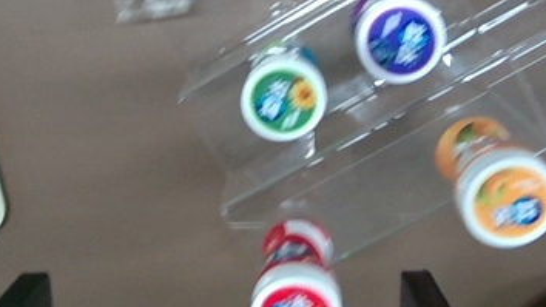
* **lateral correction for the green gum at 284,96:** right
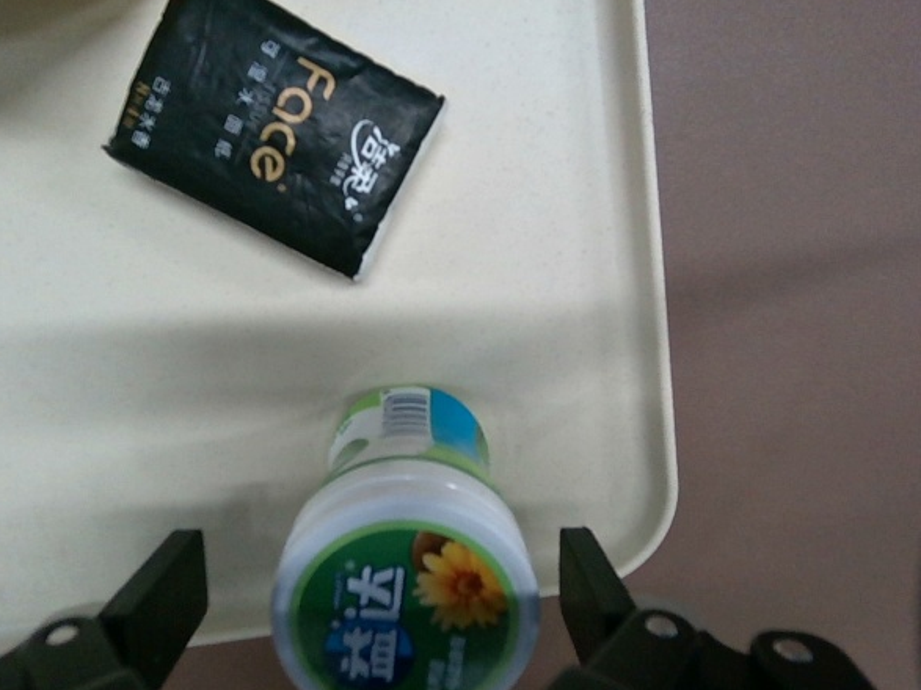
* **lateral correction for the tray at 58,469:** left
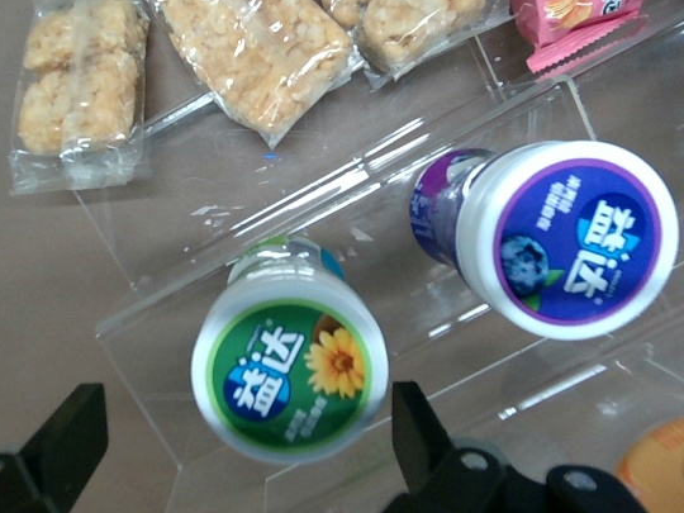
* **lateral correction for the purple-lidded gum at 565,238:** right
